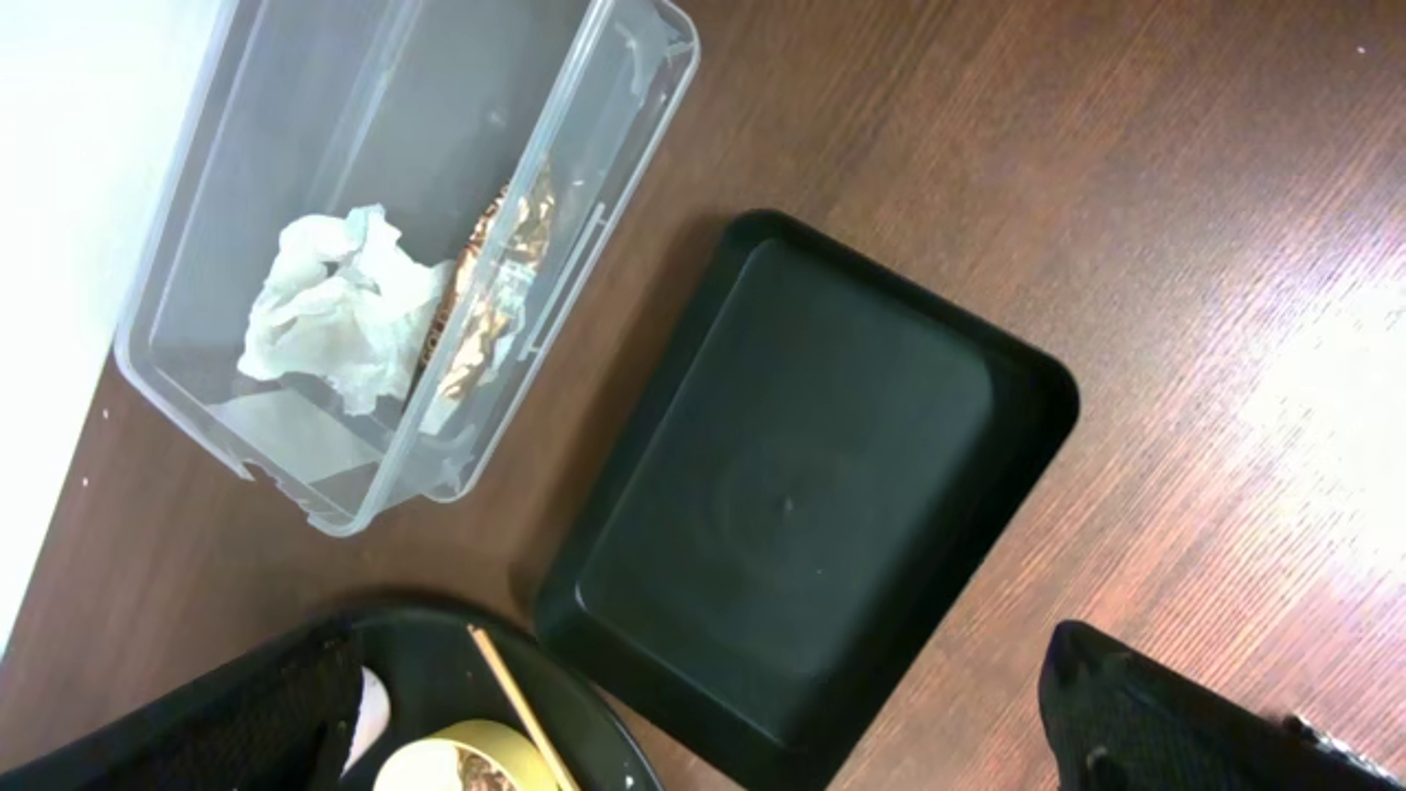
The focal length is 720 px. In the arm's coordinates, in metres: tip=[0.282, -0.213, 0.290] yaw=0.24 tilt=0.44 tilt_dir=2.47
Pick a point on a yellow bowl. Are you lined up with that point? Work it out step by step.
Yellow bowl: at (499, 750)
Spot straight below the gripper: (855, 416)
Error right in the picture ≈ -0.199 m
Error up in the picture ≈ -0.204 m
Picture right, in the arm's axes = (cos(yaw), sin(yaw)) = (cos(0.24), sin(0.24)) = (0.971, 0.238)
Picture up, in the arm's axes = (-sin(yaw), cos(yaw)) = (-0.238, 0.971)
Move = error right · picture right + error up · picture up = -0.199 · (0.971, 0.238) + (-0.204) · (-0.238, 0.971) = (-0.145, -0.245) m
New position = tip + move = (0.282, -0.213) + (-0.145, -0.245) = (0.137, -0.458) m
Distance to move = √((-0.145)² + (-0.245)²) = 0.285 m
Lined up (within 0.02 m)? 0.285 ≥ 0.02, so no
